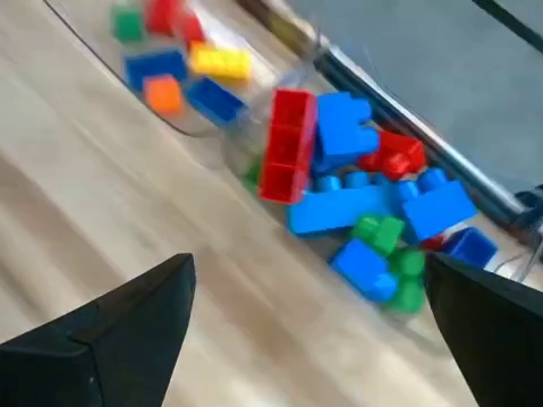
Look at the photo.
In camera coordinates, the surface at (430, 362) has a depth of 1.2 feet.
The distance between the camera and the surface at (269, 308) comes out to 1.2 feet.
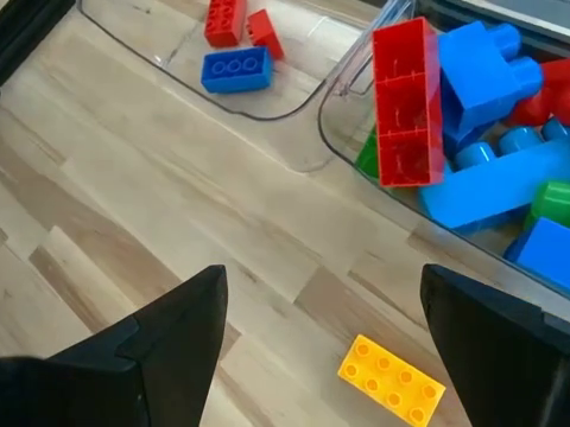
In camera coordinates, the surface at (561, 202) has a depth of 0.7 feet.
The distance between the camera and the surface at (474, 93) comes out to 0.8 feet.
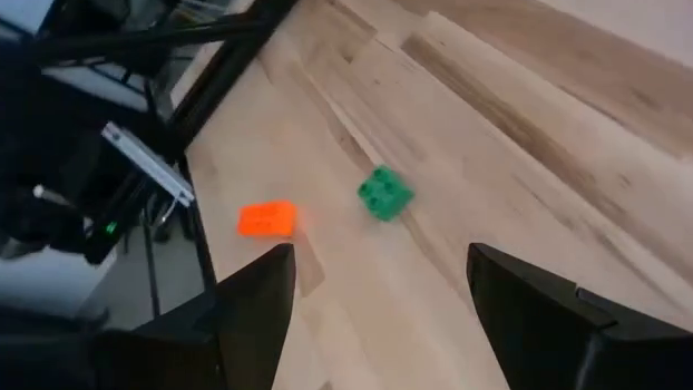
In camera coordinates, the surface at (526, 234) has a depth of 0.7 feet.
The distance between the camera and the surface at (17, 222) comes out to 1.7 feet.
